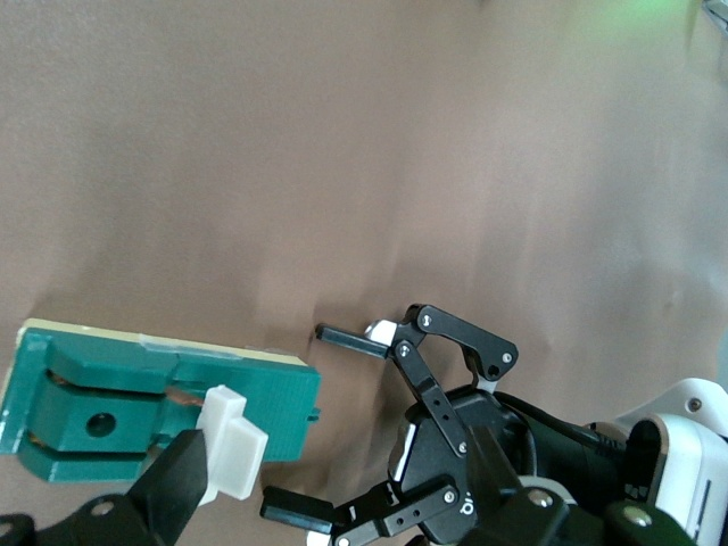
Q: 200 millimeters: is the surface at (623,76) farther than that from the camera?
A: Yep
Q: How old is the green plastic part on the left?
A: The photo can't show how old it is.
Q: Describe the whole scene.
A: A black robotic gripper with open jaws reaches in from the lower right, with a black and white arm behind it. On the left is a green plastic part with a pale yellow edge, and a white piece on a black finger sits in front of it. The background is a plain brownish surface with soft shadows and a faint green glow near the top right.
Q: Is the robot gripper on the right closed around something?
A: No, its jaws are open and empty.
